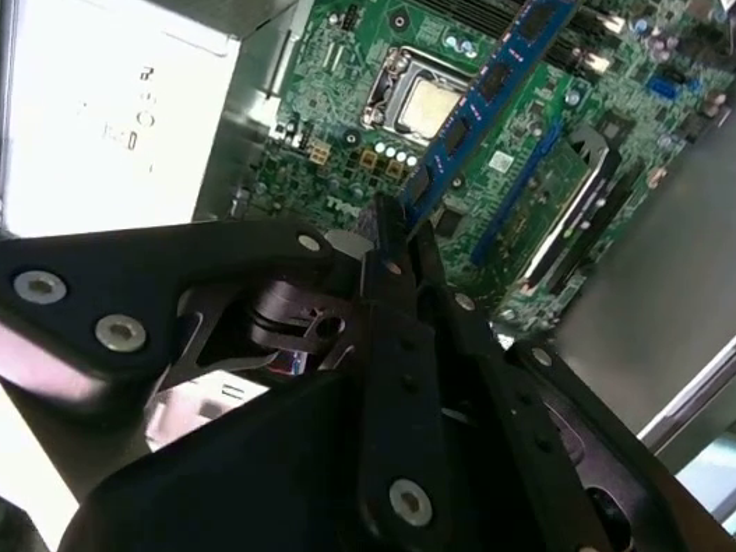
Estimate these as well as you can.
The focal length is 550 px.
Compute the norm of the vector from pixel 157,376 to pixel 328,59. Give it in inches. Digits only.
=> 11.5
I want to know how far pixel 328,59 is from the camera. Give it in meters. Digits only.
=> 0.327
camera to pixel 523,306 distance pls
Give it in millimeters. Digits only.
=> 414
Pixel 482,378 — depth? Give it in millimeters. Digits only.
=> 97
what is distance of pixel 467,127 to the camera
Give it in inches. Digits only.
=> 5.8
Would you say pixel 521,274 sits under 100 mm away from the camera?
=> nope
